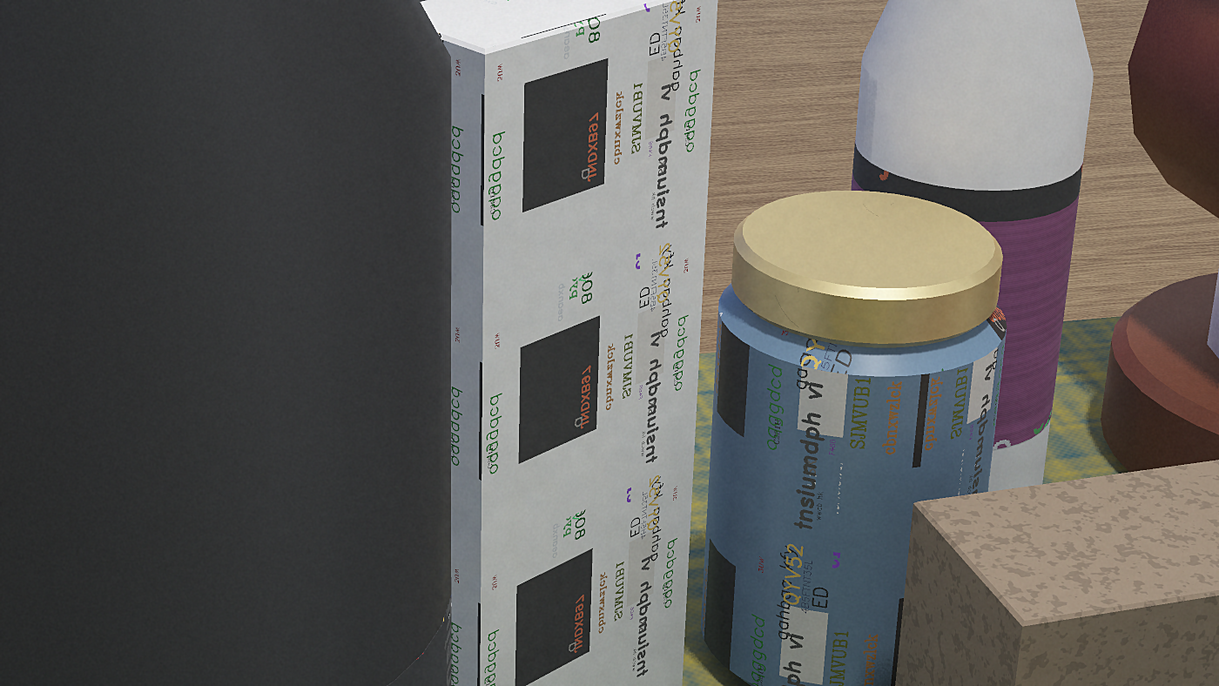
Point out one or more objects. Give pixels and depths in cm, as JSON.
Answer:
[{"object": "jar", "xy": [841, 425], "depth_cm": 53.8}]

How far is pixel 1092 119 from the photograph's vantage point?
342.4 centimetres

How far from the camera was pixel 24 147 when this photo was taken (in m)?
0.257

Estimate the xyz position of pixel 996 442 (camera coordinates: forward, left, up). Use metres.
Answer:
(0.621, -0.104, -0.027)

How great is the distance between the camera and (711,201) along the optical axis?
3.085 metres

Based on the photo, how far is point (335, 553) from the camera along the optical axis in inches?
11.48

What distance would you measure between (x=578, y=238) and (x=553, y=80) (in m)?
0.038

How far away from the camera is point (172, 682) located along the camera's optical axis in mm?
286

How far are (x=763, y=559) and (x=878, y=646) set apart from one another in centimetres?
3.5

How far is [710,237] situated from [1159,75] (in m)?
2.295

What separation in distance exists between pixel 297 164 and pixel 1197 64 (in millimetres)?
450

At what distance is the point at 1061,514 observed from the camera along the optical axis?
0.526 m

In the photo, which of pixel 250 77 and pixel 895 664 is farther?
pixel 895 664

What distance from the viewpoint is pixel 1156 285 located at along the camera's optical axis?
287.6 cm

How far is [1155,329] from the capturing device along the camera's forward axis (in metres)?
0.707

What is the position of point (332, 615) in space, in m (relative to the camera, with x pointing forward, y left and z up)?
(0.295, 0.035, -0.035)

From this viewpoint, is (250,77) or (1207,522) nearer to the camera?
(250,77)

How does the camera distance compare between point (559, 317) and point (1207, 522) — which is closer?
point (559, 317)
